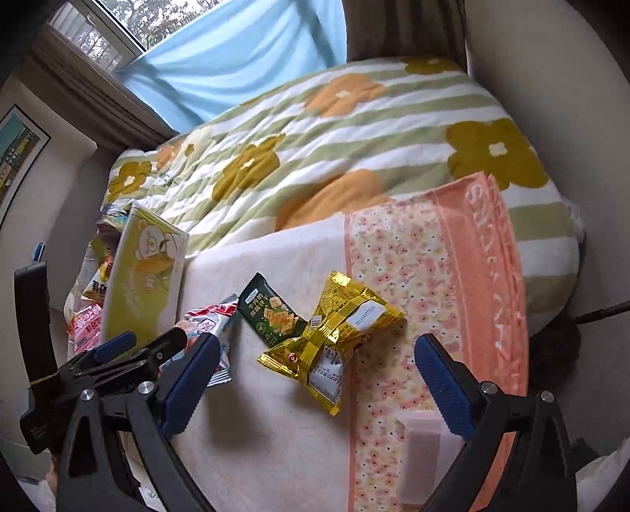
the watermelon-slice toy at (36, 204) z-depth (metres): not in frame
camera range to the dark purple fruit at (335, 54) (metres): not in this picture
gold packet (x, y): (334, 338)
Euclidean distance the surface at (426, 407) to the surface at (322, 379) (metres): 0.099
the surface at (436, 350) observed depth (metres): 0.090
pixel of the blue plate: not in the image
